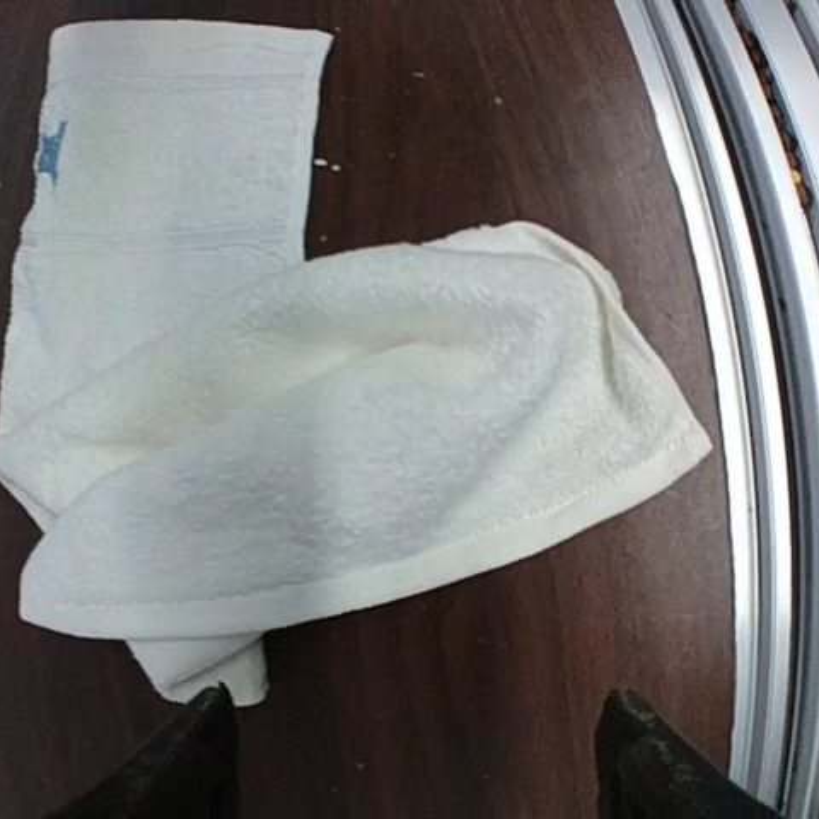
which way in the cam pic up or down so the jaws face the towel near (253,439)
Answer: It's up.
In order to align with the towel near (253,439), should the arm translate left or right?
Answer: Left, as far as I can tell.
How far should the end effector advance along its axis to be level with the towel near (253,439)? I need it in millimeters.
Answer: The towel near (253,439): 78 millimetres.
